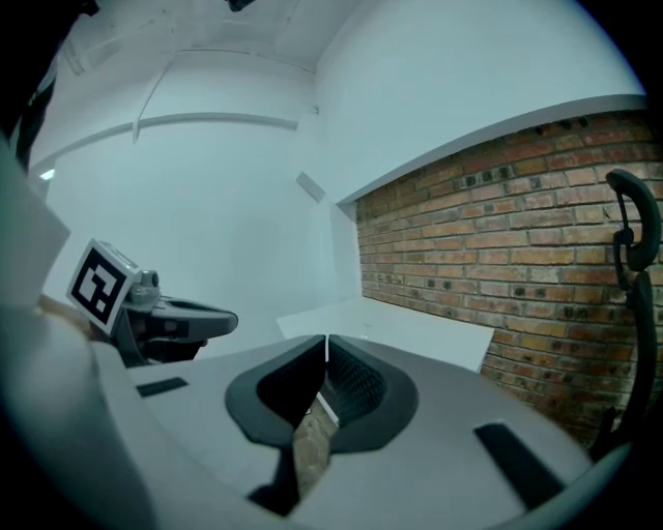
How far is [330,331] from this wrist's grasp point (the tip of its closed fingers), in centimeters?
56.7

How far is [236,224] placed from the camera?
830 millimetres

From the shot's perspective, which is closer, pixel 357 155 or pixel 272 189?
pixel 357 155

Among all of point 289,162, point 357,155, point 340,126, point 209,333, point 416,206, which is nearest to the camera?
point 209,333

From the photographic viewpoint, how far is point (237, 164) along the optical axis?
813 mm

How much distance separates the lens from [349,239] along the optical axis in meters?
1.050

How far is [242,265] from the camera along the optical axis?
2.777ft

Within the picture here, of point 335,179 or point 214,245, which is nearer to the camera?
point 214,245

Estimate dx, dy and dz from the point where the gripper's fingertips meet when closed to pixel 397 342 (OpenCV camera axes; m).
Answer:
(0.238, 0.224, 0.380)

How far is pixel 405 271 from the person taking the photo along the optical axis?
75.8cm

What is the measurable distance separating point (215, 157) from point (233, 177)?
18.7 centimetres

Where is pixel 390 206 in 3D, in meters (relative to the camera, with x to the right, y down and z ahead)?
(0.325, -0.308, 0.801)

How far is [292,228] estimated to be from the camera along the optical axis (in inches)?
39.46

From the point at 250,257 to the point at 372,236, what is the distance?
75.1 cm

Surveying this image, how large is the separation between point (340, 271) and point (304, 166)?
0.799 metres

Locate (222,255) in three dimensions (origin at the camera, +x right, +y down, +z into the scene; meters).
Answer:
(-0.618, -0.042, 0.789)

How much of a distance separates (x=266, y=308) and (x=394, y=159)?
1037 mm

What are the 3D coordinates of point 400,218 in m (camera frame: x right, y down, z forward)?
(0.361, -0.226, 0.757)

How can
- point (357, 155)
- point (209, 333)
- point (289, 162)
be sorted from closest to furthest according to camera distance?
point (209, 333) < point (357, 155) < point (289, 162)

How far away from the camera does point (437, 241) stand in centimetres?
59.7

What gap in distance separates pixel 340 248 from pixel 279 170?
68.6cm

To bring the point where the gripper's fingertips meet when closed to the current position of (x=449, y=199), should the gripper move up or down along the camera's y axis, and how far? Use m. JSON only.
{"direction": "up", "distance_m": 0.312}

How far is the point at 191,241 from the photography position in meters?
0.700

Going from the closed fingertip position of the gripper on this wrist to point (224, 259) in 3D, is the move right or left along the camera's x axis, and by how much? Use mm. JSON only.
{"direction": "left", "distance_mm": 601}

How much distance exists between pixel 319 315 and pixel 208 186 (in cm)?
99.1

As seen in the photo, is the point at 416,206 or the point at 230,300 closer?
the point at 416,206

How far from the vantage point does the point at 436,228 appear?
1.952 feet
